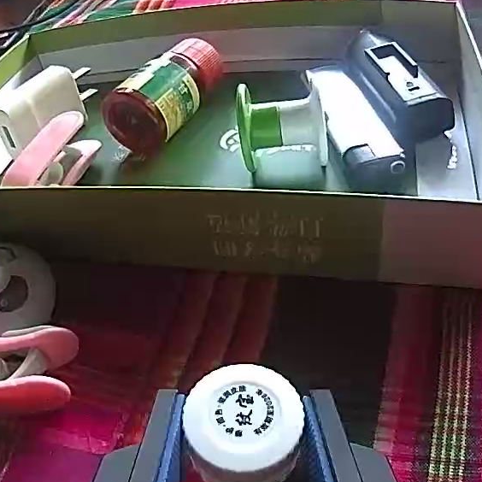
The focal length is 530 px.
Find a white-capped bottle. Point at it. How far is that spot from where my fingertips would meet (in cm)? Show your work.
Where the fingertips would meet: pixel (242, 419), depth ≈ 12.9 cm
White-capped bottle: pixel (243, 426), depth ≈ 10.8 cm
Forward = object depth − fingertip depth = 10.8 − 12.9 = -2.1 cm
Right of the fingertips ≈ 0.0 cm
Down from the fingertips ≈ -0.4 cm
Straight-line distance = √(forward² + right² + down²) = √((-2.1)² + 0.0² + (-0.4)²) = 2.1 cm
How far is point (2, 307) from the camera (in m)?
0.157
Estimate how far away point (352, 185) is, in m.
0.187
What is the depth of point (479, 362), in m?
0.134
